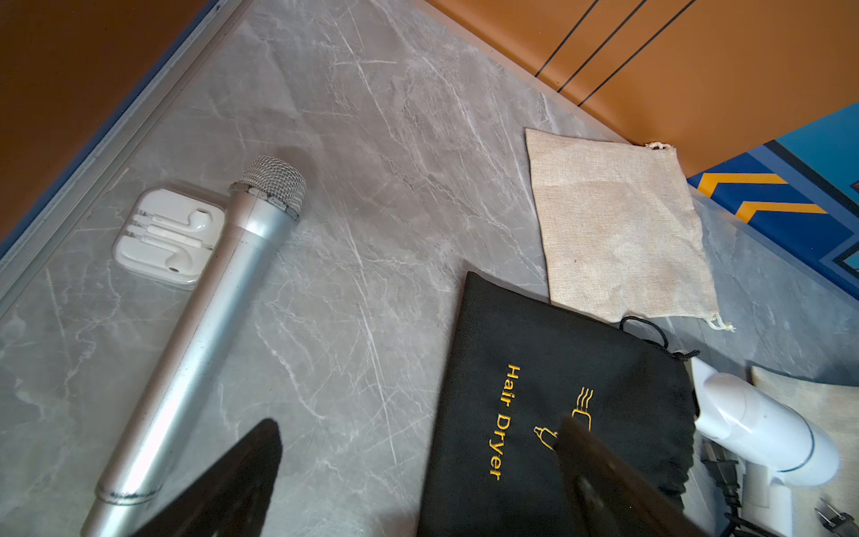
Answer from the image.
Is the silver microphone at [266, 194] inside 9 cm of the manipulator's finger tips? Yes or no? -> no
